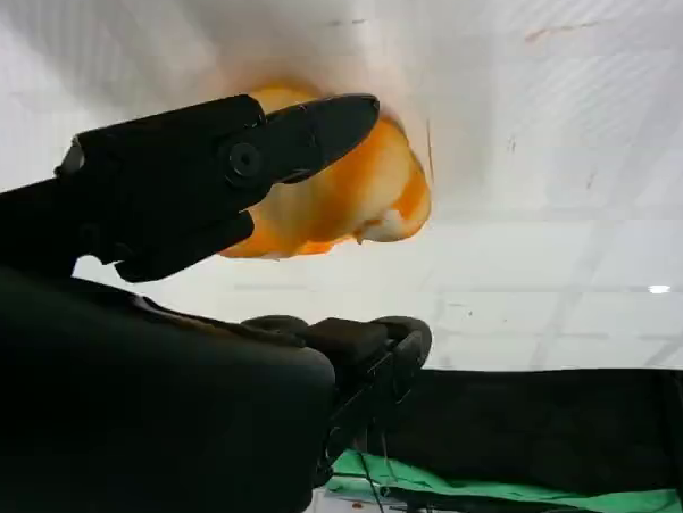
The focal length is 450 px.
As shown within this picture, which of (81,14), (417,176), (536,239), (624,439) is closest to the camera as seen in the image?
(81,14)

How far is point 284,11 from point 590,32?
0.310 ft

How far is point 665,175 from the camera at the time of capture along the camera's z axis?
0.594 feet

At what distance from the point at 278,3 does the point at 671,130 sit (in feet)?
0.478

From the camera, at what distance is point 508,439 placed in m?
0.727

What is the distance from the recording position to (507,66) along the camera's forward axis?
0.149m

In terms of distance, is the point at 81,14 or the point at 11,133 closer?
the point at 81,14

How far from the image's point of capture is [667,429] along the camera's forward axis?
0.634m

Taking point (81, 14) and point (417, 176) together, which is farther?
point (417, 176)

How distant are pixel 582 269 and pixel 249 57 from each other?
0.212 metres

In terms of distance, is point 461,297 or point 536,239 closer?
point 536,239

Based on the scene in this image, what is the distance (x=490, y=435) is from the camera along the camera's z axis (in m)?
0.737

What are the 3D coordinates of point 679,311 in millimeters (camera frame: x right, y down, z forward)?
(220, 36, 286)

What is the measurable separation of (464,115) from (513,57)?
0.028 metres

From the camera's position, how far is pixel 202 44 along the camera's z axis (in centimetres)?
15.7

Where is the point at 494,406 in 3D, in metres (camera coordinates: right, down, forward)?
(0.257, 0.252, 0.741)

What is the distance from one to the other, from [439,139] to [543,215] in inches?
2.91

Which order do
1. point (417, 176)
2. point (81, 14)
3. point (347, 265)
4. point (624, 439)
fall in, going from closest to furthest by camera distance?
point (81, 14), point (417, 176), point (347, 265), point (624, 439)

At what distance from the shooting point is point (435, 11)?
0.443ft

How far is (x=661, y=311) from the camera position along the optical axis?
0.289 meters

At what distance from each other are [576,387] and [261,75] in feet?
2.405

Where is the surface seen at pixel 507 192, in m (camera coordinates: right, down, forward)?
(0.077, -0.030, 0.206)

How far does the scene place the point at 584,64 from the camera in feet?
0.471
